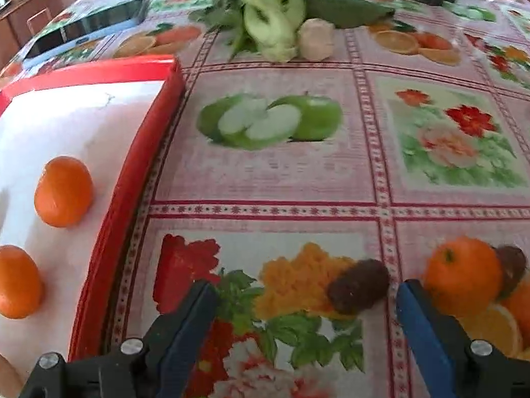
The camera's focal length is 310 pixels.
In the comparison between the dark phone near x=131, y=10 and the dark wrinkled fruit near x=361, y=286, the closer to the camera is the dark wrinkled fruit.
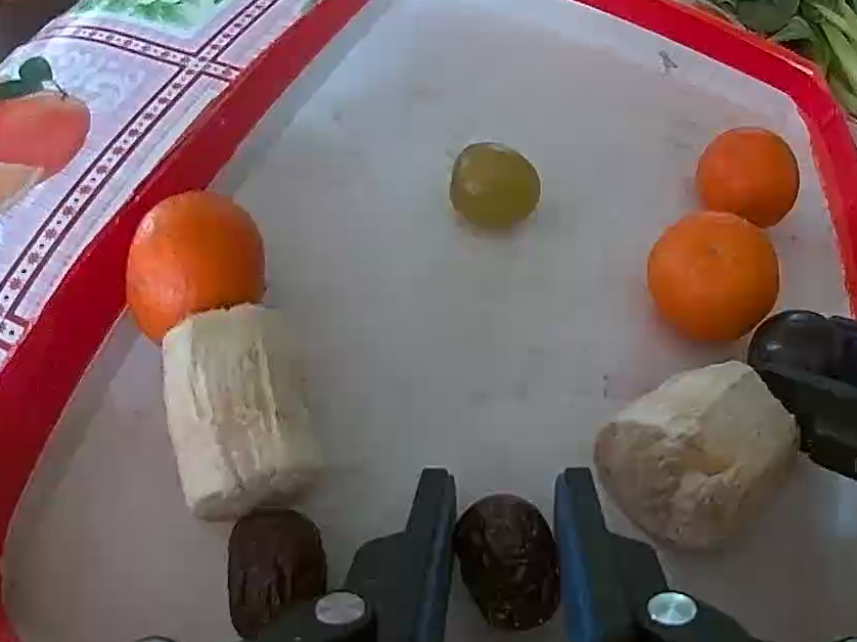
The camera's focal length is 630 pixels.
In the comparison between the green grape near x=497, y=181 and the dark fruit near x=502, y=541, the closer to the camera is the dark fruit.
